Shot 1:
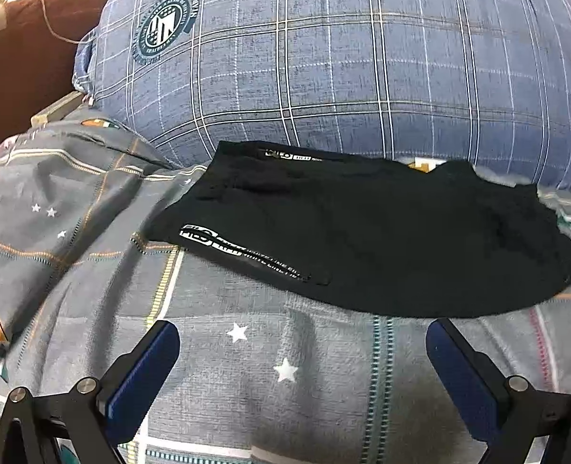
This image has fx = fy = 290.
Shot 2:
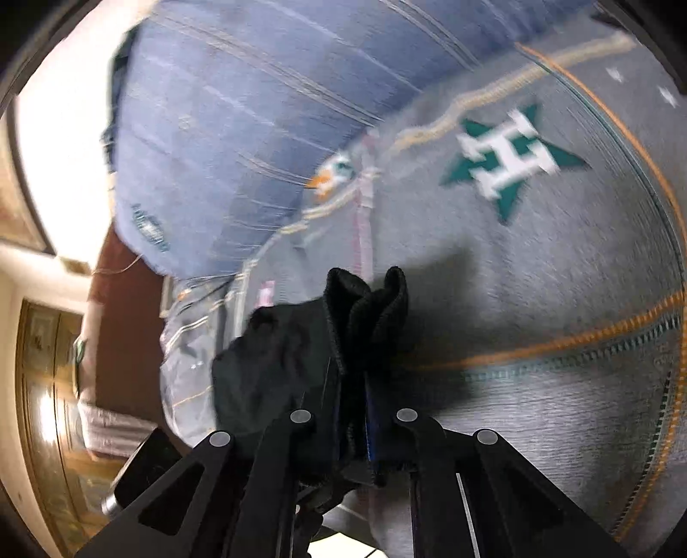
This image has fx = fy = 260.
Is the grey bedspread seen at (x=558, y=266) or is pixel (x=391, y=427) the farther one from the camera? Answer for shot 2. The grey bedspread seen at (x=558, y=266)
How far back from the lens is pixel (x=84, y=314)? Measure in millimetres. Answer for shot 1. About 245 mm
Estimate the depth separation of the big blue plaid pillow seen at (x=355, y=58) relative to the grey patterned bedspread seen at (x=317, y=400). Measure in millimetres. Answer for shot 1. About 224 mm
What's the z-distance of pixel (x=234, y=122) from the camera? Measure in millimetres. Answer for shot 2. About 296 mm
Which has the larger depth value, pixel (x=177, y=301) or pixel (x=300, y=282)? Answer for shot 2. Pixel (x=177, y=301)
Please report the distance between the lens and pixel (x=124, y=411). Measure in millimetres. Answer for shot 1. About 63 mm
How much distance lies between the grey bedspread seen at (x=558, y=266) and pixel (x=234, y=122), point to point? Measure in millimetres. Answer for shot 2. About 409 mm
